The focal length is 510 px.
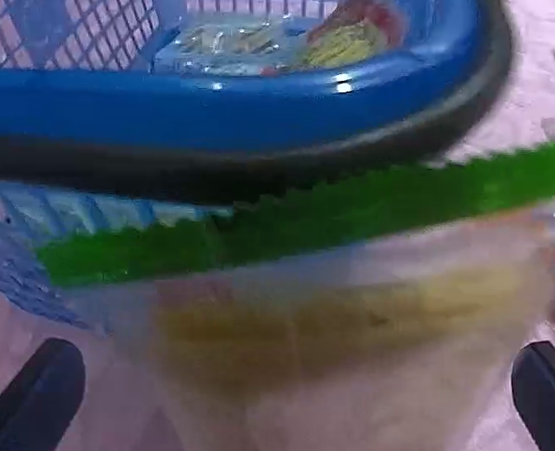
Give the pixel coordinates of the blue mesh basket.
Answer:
(138, 102)

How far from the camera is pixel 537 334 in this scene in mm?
162

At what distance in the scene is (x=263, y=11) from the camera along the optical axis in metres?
0.28

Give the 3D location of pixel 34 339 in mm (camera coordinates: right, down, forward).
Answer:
(-91, 43, 170)

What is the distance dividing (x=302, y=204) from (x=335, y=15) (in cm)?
21.7

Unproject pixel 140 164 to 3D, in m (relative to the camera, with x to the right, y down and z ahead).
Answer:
(-0.015, -0.007, 0.055)

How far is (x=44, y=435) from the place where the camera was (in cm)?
8.6

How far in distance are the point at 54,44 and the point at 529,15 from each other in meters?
0.31

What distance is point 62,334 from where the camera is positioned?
0.17 meters

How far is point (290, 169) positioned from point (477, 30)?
1.42 inches

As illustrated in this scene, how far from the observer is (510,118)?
0.24 metres

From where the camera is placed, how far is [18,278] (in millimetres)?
143

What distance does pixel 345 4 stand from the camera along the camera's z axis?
0.800 ft

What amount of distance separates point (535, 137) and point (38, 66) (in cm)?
23.6

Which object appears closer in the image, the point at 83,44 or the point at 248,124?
the point at 248,124

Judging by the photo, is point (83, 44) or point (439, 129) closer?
point (439, 129)

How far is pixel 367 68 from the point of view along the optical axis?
5.5 centimetres

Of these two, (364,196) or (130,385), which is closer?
(364,196)
